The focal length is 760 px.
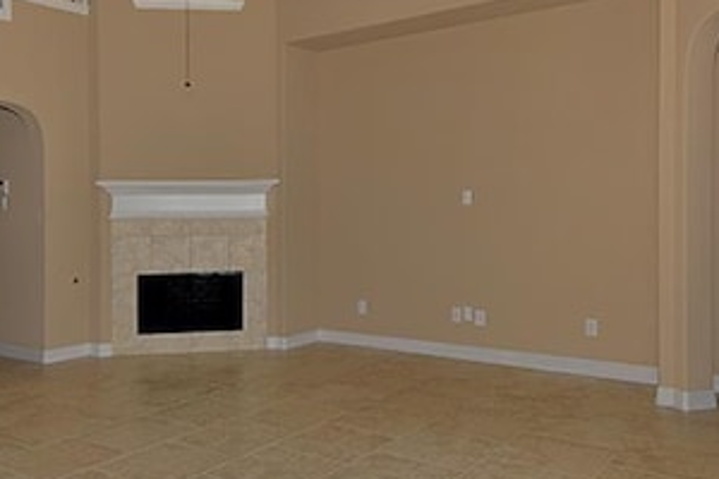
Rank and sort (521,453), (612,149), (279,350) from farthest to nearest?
(279,350) > (612,149) > (521,453)

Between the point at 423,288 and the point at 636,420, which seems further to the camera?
the point at 423,288

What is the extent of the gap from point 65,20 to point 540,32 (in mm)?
4058

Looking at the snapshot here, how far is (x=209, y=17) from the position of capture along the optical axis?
706 centimetres

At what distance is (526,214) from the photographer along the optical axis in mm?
6456

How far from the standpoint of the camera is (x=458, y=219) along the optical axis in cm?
684

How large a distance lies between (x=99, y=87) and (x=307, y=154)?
6.83 ft

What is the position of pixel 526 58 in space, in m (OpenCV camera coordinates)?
(1.35, -1.48, 6.43)

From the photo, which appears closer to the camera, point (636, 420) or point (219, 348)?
point (636, 420)

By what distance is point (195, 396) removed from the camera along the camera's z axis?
5.31 m

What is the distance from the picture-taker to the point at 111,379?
5.82 metres

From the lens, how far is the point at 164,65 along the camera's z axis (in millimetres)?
6911

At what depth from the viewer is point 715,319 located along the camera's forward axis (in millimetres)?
5696

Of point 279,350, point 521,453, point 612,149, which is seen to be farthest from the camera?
point 279,350

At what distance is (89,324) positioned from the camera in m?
6.77

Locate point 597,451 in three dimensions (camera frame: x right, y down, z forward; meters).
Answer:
(1.28, 1.15, 4.21)

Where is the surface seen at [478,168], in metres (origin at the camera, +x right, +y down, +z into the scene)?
(1.01, -0.61, 6.72)

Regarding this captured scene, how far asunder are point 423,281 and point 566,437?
2.74 meters

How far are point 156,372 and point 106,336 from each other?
95cm

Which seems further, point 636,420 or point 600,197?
point 600,197

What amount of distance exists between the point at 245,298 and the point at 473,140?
8.35ft

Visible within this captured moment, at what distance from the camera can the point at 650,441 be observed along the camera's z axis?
4416 mm

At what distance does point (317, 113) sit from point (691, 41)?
365cm
